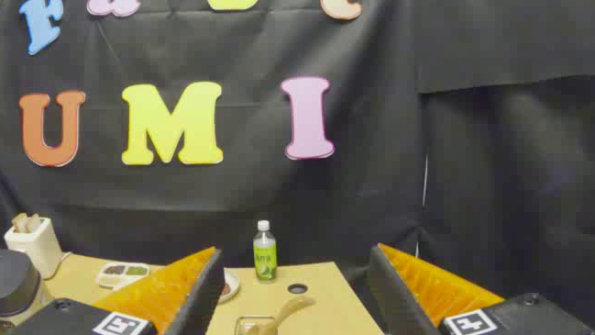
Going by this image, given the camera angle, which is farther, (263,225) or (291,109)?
(291,109)

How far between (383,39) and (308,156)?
0.591 metres

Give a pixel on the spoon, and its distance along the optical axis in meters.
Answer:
(282,314), 0.458 meters

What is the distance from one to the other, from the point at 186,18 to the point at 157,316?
1.090 meters

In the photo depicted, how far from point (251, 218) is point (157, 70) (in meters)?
0.678

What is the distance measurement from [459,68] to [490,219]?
22.31 inches

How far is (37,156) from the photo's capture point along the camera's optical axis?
0.780m

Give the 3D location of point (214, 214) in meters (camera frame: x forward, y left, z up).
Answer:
(0.986, 0.284, -0.189)

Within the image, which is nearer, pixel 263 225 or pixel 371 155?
pixel 263 225

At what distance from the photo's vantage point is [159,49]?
0.875 m

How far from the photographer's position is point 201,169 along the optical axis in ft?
3.168

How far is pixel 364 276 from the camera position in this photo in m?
1.125

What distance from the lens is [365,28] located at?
968mm

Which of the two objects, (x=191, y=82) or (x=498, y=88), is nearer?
(x=498, y=88)

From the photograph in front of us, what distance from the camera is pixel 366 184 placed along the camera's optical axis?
1058 millimetres

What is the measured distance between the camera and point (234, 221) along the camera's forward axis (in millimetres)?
1004

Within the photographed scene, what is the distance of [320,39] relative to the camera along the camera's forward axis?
3.197 ft

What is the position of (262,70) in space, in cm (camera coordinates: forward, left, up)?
(95.6, 11.9, 37.7)
